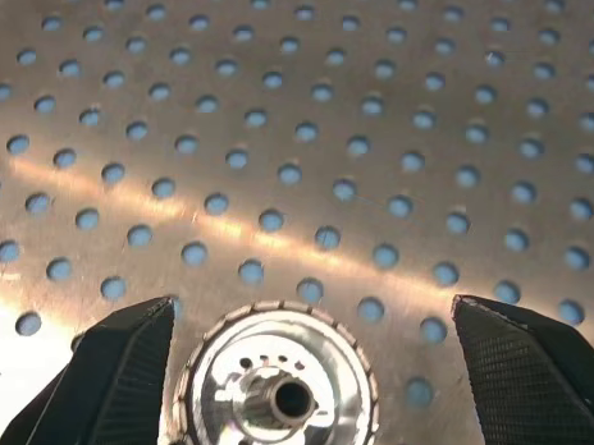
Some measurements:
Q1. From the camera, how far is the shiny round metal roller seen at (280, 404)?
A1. 11cm

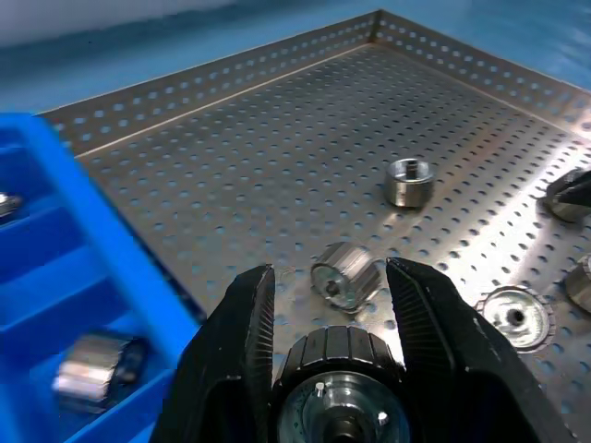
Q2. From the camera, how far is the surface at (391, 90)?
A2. 41cm

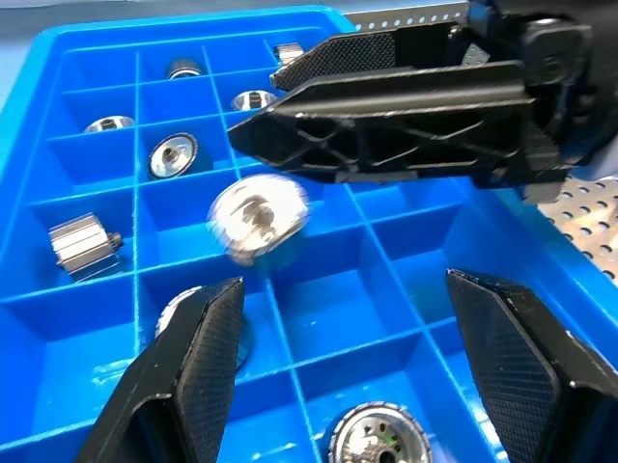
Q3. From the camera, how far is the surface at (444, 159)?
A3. 11cm

